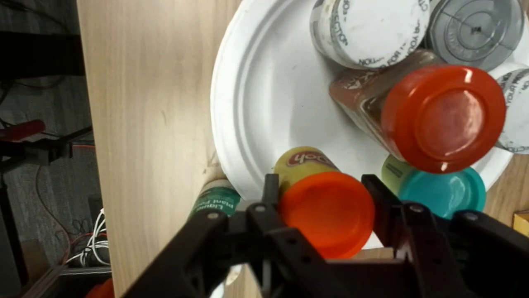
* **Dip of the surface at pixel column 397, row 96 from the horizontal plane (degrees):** 81 deg
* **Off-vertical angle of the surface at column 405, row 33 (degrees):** 89 deg
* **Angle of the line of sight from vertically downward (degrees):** 18 deg
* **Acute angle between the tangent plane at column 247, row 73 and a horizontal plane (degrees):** 52 deg
